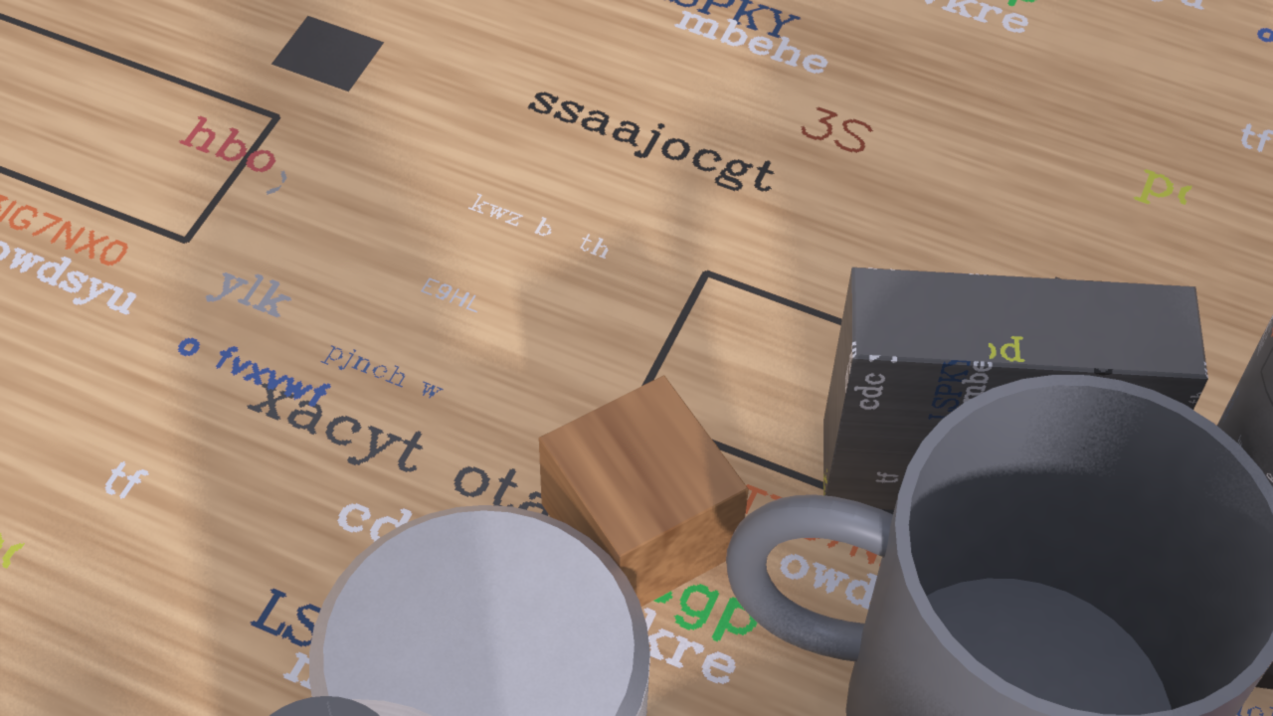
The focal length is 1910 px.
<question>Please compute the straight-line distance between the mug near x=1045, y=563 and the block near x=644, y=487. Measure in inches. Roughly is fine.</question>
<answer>4</answer>
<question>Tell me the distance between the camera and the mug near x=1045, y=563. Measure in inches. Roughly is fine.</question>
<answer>20</answer>
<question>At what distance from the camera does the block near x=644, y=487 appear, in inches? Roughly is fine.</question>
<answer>20</answer>
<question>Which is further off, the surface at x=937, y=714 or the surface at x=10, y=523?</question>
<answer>surface at x=10, y=523</answer>
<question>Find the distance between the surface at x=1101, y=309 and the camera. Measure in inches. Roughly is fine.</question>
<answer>19</answer>
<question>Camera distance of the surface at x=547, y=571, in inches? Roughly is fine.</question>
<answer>19</answer>
